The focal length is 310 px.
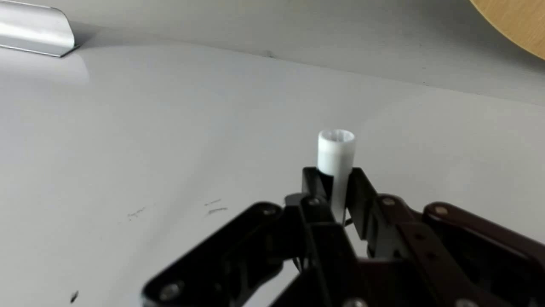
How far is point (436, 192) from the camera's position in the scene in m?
0.284

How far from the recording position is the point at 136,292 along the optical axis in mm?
207

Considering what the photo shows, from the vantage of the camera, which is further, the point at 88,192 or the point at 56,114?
the point at 56,114

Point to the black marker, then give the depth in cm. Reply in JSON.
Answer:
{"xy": [336, 155], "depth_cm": 15.7}

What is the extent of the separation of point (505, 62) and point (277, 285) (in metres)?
0.573

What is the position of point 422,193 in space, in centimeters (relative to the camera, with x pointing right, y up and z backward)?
(13.3, -3.5, -28.3)

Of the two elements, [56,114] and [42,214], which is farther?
[56,114]

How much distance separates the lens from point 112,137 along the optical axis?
0.319m

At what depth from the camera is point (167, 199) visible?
0.264m

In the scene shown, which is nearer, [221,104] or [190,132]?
[190,132]

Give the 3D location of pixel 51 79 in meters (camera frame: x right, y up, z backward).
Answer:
(-0.280, 0.094, -0.393)

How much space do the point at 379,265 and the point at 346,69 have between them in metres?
0.457

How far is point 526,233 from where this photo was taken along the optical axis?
0.256 metres

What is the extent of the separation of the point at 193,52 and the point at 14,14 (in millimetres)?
243

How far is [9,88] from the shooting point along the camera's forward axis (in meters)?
0.374

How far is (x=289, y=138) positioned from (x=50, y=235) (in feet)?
0.727

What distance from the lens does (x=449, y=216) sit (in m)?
0.115

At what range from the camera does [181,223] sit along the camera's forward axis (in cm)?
24.8
